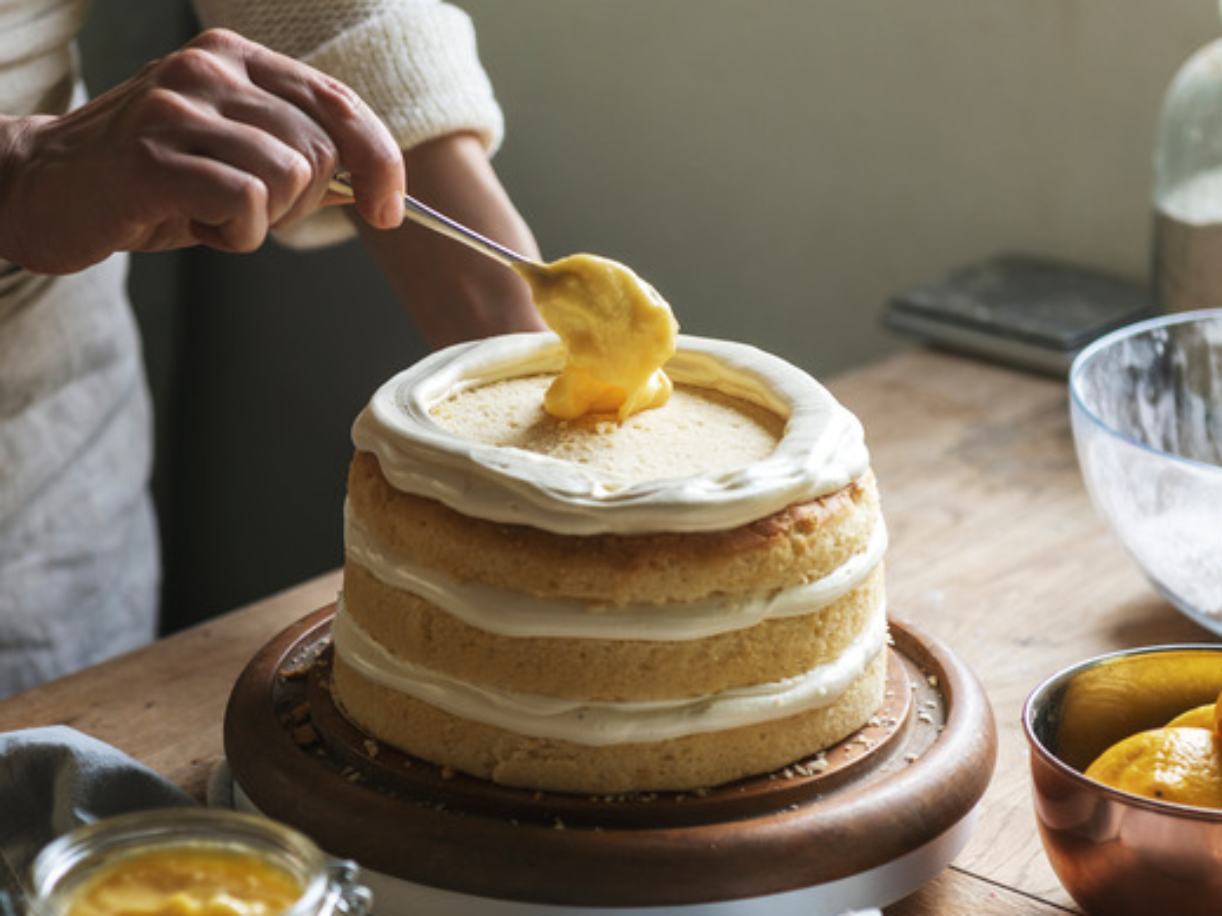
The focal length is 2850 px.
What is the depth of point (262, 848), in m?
0.944
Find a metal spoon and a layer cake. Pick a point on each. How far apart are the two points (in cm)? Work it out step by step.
Metal spoon: pixel (446, 227), depth ≈ 117.5 cm
Layer cake: pixel (611, 575), depth ≈ 103.4 cm
Gap across the image ≈ 15.1 cm
Depth gap = 117.5 − 103.4 = 14.1 cm
Total distance = √(gap across the image² + depth gap²) = √(15.1² + 14.1²) = 20.7 cm
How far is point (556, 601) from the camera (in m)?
1.043
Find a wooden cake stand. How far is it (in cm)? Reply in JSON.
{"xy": [620, 839], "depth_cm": 102.6}
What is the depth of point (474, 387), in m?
1.179
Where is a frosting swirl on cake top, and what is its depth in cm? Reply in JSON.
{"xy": [608, 488], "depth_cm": 104.1}
